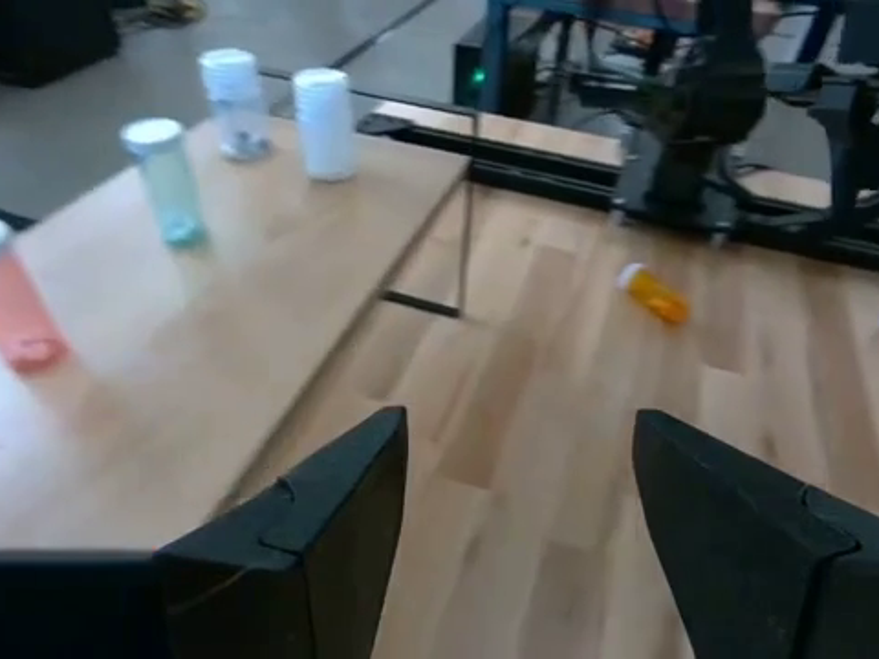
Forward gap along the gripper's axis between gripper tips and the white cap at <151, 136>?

20.5 centimeters in the pointing direction.

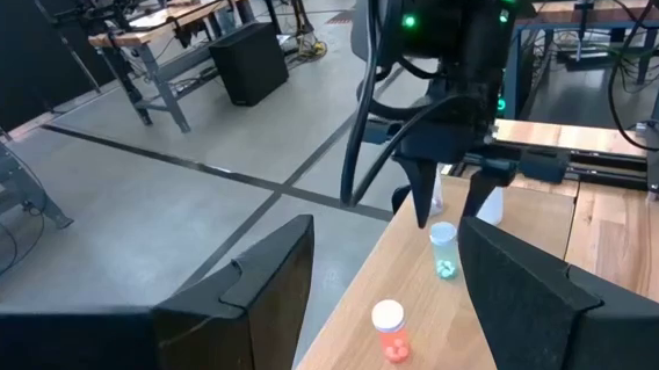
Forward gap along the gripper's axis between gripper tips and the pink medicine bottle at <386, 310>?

15.6 centimeters in the pointing direction.

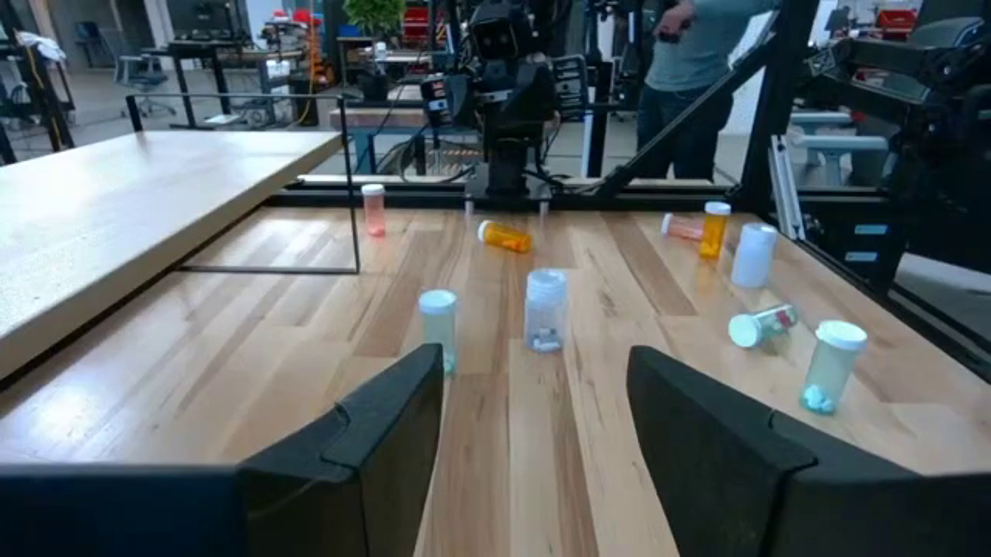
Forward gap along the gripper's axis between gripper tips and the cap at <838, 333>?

20.1 centimeters in the pointing direction.

